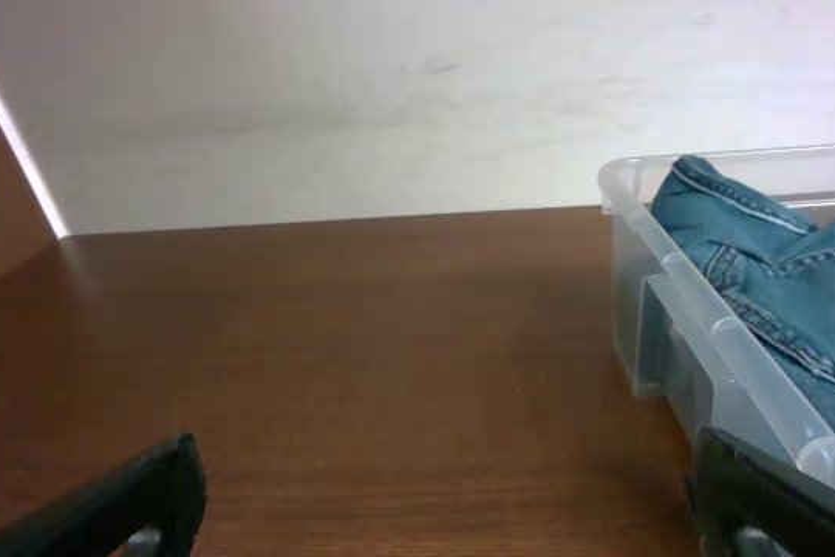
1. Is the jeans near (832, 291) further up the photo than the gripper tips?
Yes.
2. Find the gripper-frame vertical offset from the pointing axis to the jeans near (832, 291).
Down: 0.050 m.
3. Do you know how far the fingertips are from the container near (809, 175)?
0.359 m.
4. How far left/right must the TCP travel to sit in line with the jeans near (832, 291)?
Right: 0.203 m.
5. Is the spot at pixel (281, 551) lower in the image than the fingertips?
Yes.
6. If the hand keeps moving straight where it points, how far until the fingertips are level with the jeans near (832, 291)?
0.165 m.
